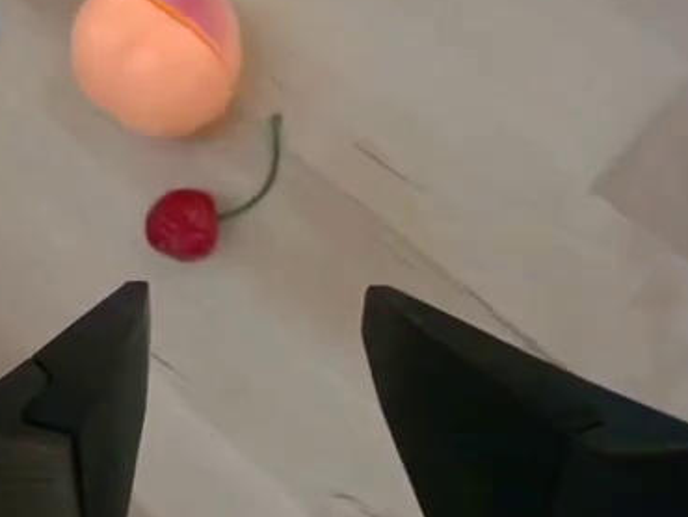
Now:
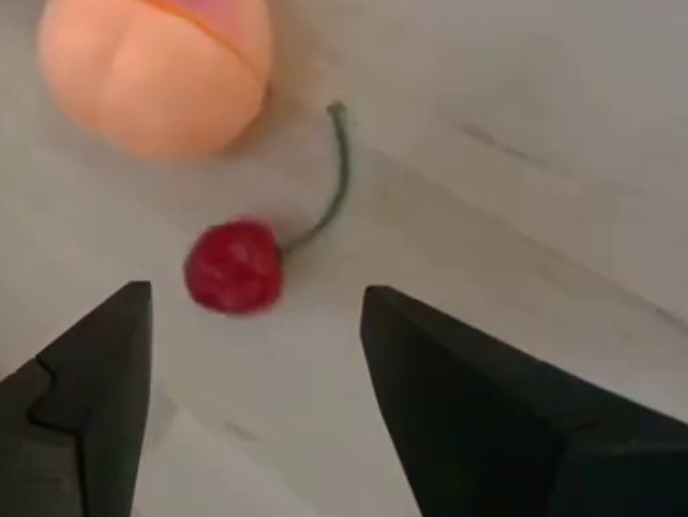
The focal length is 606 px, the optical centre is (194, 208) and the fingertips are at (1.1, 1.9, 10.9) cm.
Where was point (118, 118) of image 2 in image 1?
[127, 96]
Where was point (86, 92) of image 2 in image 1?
[105, 75]
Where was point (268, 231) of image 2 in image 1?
[212, 201]
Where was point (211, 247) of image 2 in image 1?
[170, 207]
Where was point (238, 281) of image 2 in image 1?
[186, 235]
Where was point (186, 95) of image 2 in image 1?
[181, 87]
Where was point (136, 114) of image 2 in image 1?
[142, 95]
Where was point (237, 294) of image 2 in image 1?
[183, 245]
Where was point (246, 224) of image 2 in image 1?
[198, 193]
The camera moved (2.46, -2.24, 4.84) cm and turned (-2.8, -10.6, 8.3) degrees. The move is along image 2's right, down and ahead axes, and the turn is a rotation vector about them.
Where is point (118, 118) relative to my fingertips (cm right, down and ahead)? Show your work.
Same point in image 1: (127, 96)
Lens distortion: small
Corrected for the turn = (127, 96) rotated by (2.8, 10.6, -8.3) degrees = (221, 69)
Disparity in x = 221 - 118 = 103 px
Pixels from centre = 221 - 194 = 27 px
Depth = (focal length · move right - pixels from centre · move ahead) / disparity = (606 · 2.46 - 27 · 4.84) / 103 = (1490.76 - 130.68) / 103 = 1360.08 / 103 = 13.2 cm
Right of the camera = (x - centre x) · depth / focal length = (118 - 194) · 13.2 / 606 = -1.7 cm
Down from the camera = (y - centre y) · depth / focal length = (118 - 208) · 13.2 / 606 = -2.0 cm
From the fingertips = (right, down, depth) - fingertips = (-1.7, -2.0, 13.2) - (1.1, 1.9, 10.9) = (-2.8, -3.9, 2.3) cm
Between the fingers? no
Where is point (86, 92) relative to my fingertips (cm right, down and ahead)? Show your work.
Same point in image 1: (105, 75)
Lens distortion: small
Corrected for the turn = (105, 75) rotated by (2.8, 10.6, -8.3) degrees = (197, 52)
Disparity in x = 197 - 86 = 111 px
Pixels from centre = 197 - 194 = 3 px
Depth = (focal length · move right - pixels from centre · move ahead) / disparity = (606 · 2.46 - 3 · 4.84) / 111 = (1490.76 - 14.52) / 111 = 1476.24 / 111 = 13.3 cm
Right of the camera = (x - centre x) · depth / focal length = (86 - 194) · 13.3 / 606 = -2.4 cm
Down from the camera = (y - centre y) · depth / focal length = (92 - 208) · 13.3 / 606 = -2.5 cm
From the fingertips = (right, down, depth) - fingertips = (-2.4, -2.5, 13.3) - (1.1, 1.9, 10.9) = (-3.5, -4.4, 2.4) cm
Between the fingers? no
